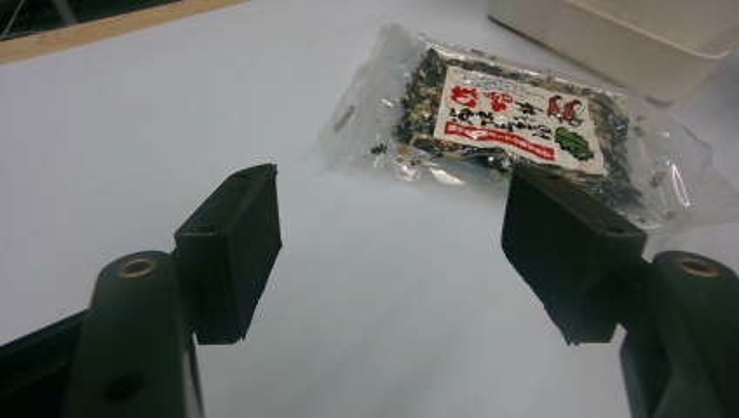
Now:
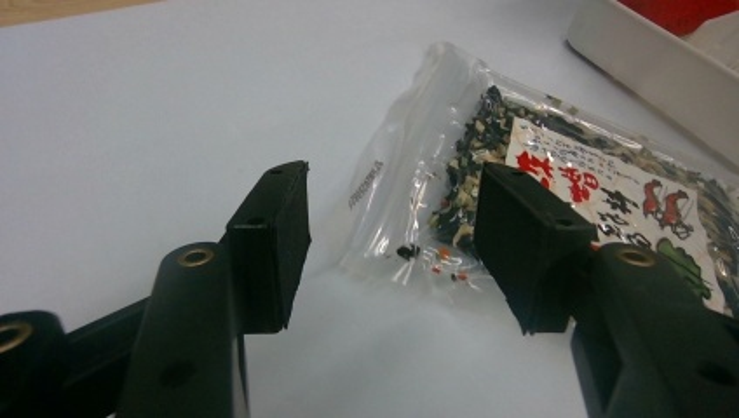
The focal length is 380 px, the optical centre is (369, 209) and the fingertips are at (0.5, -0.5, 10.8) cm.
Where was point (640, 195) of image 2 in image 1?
[545, 105]
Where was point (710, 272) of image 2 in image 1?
[595, 144]
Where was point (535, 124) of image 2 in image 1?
[464, 68]
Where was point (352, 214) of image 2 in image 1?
[337, 136]
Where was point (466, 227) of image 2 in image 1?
[418, 135]
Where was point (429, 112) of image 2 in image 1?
[384, 70]
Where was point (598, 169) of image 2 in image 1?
[513, 91]
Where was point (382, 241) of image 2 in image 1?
[361, 148]
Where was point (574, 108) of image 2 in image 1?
[494, 56]
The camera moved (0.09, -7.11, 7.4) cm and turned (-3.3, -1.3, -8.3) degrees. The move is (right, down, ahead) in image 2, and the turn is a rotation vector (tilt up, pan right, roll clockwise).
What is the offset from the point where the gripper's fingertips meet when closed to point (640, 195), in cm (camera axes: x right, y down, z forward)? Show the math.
Match in image 1: (545, 105)
Lens distortion: small
Corrected for the turn = (545, 105) rotated by (3.3, 1.3, 8.3) degrees = (574, 108)
Disparity in y = 108 − 195 = -87 px
Pixels from centre = 108 − 209 = -101 px
Depth = (focal length × move down − pixels from centre × move ahead) / disparity = (380 × (-7.11) − (-101) × 7.4) / (-87) = (-2701.8 − (-747.4)) / (-87) = -1954.4 / (-87) = 22.5 cm
Right of the camera ≈ 16.3 cm
Down from the camera ≈ -0.8 cm
Offset = (right, down, depth) − fingertips = (16.3, -0.8, 22.5) − (0.5, -0.5, 10.8) = (15.8, -0.3, 11.7) cm
Would closing now pinch that exact spot? no
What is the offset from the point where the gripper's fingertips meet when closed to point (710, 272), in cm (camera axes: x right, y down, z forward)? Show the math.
Match in image 1: (595, 144)
Lens distortion: small
Corrected for the turn = (595, 144) rotated by (3.3, 1.3, 8.3) degrees = (618, 155)
Disparity in y = 155 − 272 = -117 px
Pixels from centre = 155 − 209 = -54 px
Depth = (focal length × move down − pixels from centre × move ahead) / disparity = (380 × (-7.11) − (-54) × 7.4) / (-117) = (-2701.8 − (-399.6)) / (-117) = -2302.2 / (-117) = 19.7 cm
Right of the camera ≈ 17.9 cm
Down from the camera ≈ 3.3 cm
Offset = (right, down, depth) − fingertips = (17.9, 3.3, 19.7) − (0.5, -0.5, 10.8) = (17.4, 3.8, 8.9) cm
Would closing now pinch that exact spot? no
